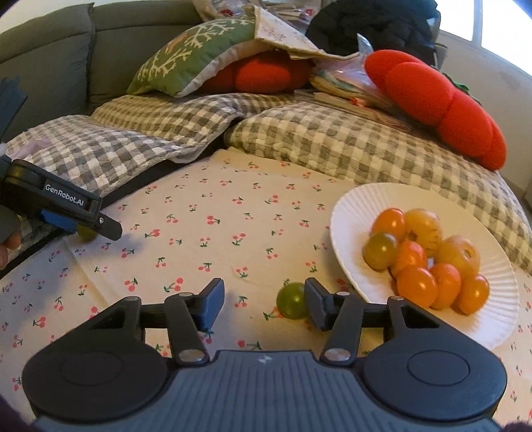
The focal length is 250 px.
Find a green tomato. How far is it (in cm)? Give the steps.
Pixel: (291, 303)
Opposite edges: (288, 283), (293, 319)
Apparent size = sqrt((293 - 288)^2 + (319 - 283)^2) = 36 px
True size ≈ 2.7 cm
Distance = focal length * true size / apparent size = 250 * 2.7 / 36 = 18.8 cm
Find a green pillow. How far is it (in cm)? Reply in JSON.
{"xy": [191, 59], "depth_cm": 39.2}
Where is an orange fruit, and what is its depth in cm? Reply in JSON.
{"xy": [448, 278], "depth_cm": 14.9}
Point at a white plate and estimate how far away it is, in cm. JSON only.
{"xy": [357, 209], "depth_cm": 22.9}
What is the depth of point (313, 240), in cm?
24.6
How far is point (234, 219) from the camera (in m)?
0.268
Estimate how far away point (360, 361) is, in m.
0.055
